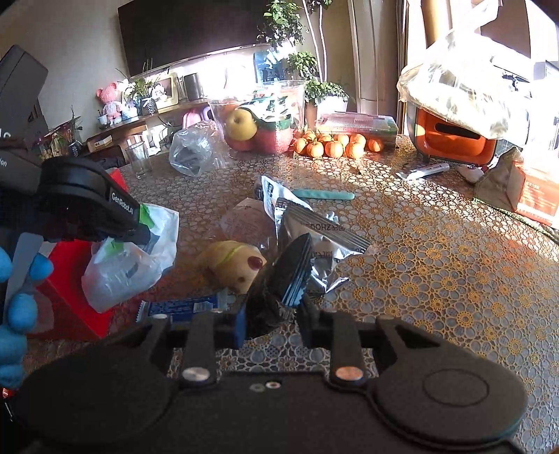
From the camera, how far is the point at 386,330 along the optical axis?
3.08 inches

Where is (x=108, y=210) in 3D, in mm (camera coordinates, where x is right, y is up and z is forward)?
(-82, 15, 108)

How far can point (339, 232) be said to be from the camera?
23.7cm

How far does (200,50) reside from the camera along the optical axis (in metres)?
1.400

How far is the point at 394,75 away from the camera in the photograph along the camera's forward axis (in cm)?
116.3

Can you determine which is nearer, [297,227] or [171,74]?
[297,227]

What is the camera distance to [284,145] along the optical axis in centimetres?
51.5

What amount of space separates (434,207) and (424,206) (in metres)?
0.016

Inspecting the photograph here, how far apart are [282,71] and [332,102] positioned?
474mm

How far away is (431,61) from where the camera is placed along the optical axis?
328 mm

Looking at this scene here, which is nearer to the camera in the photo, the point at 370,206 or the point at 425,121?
the point at 370,206

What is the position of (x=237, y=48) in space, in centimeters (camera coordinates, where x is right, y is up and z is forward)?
(-25.4, 131.4, 140.9)

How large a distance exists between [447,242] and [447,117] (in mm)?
240

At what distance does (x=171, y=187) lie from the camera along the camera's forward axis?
0.472 metres

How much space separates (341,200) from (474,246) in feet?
0.648

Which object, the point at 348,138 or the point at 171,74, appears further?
the point at 171,74

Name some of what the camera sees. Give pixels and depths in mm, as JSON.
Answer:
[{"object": "silver snack bag", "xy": [325, 241], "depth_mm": 230}, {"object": "blue wrapper", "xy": [182, 307], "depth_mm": 229}, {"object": "yellow plush toy", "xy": [234, 262], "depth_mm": 224}]

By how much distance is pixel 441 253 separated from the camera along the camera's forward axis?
25.7 cm
